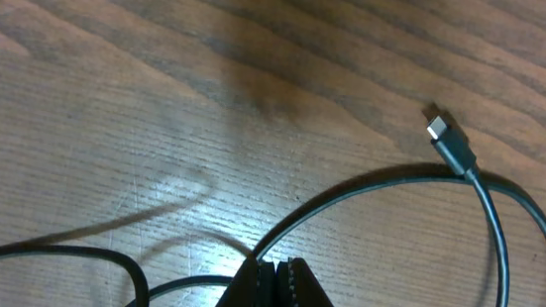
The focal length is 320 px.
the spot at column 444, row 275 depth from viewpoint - 7 in
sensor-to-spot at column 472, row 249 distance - 6 in
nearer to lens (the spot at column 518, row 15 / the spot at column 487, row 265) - the spot at column 518, row 15
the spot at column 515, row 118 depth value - 6 in
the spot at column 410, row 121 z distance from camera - 6 in
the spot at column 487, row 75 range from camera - 6 in
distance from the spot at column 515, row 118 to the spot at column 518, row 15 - 2 in
